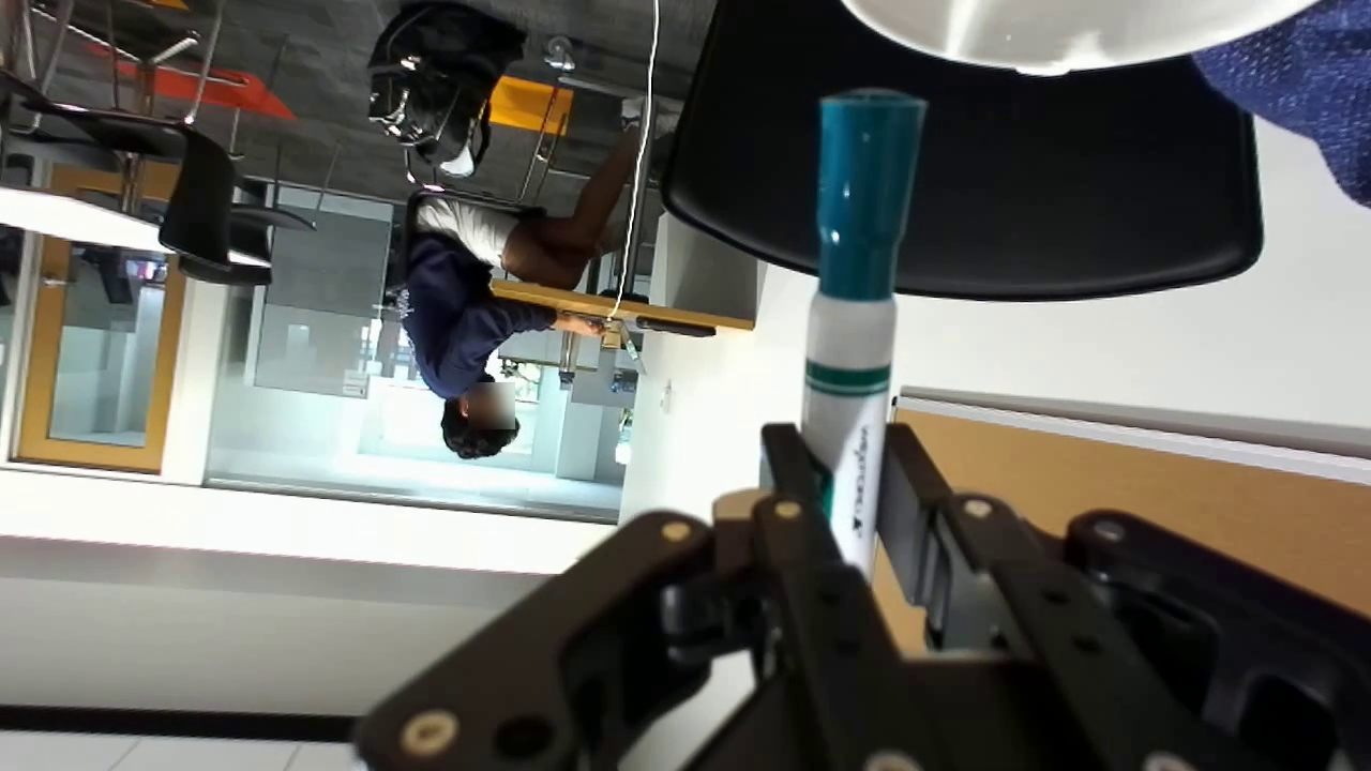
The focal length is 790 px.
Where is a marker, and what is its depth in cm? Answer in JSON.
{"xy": [873, 119], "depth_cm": 13.0}
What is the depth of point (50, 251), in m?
4.94
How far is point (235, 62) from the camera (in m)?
2.84
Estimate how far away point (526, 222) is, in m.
2.62
